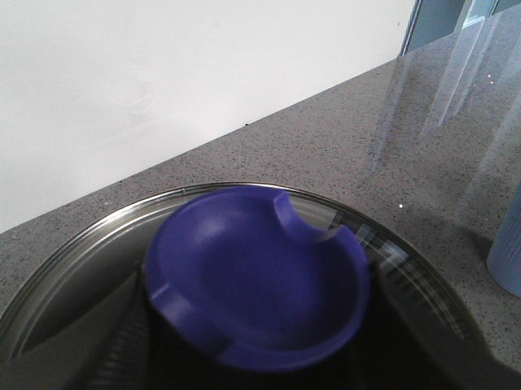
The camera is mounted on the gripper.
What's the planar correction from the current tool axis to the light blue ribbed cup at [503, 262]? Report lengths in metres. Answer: right: 0.202 and down: 0.109
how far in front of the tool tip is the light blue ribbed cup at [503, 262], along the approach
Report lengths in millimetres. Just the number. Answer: 187
